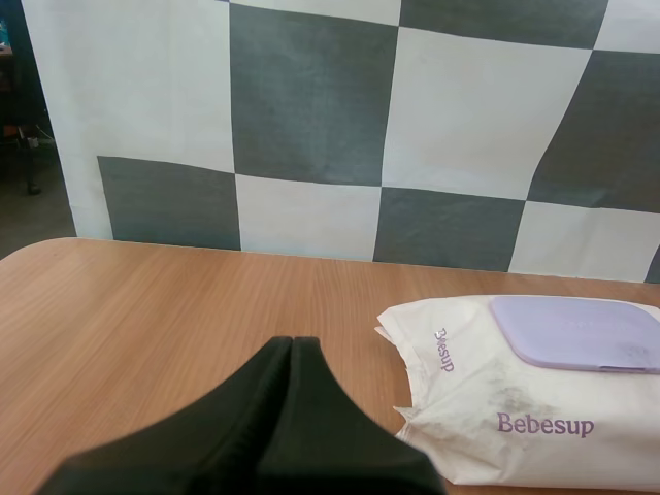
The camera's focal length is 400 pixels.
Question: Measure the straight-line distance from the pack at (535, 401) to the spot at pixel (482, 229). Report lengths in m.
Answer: About 0.256 m

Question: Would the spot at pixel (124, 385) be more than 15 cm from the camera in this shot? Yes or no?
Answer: Yes

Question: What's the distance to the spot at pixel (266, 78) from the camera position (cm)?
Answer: About 37.5 cm

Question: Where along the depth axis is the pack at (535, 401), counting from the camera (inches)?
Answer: About 8.2 in

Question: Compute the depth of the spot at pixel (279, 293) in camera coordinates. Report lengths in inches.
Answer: About 15.4 in

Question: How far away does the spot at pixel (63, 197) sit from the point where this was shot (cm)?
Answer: About 233.8 cm

